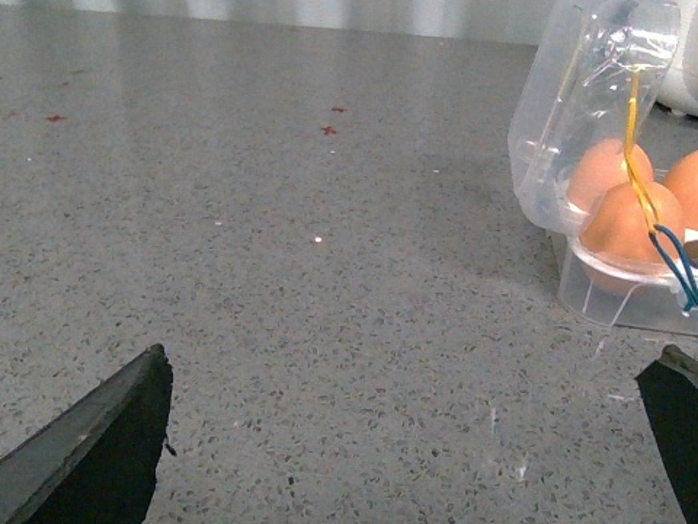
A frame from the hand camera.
Is the spot at pixel column 159, row 239 located more distant from the camera compared to the spot at pixel column 133, row 405?
Yes.
need distance the spot at pixel column 599, row 83 to the spot at pixel column 439, row 79
~36.8 cm.
Now find how far the spot at pixel column 159, row 239 is from the spot at pixel column 652, row 408.
~26.3 cm.
Is the spot at pixel column 439, row 79 at less than 100 cm from the camera?
Yes.
What distance separates the spot at pixel column 599, row 83 from the camera?
~22.9 cm.
Can you tell how far the spot at pixel column 652, row 408 is from the camera?
~9.8 cm.
Can you tell how far the spot at pixel column 18, row 488 is from the camera?
~6.7 cm.
The spot at pixel column 656, row 34 is how far from the camera?
~21.6 cm.
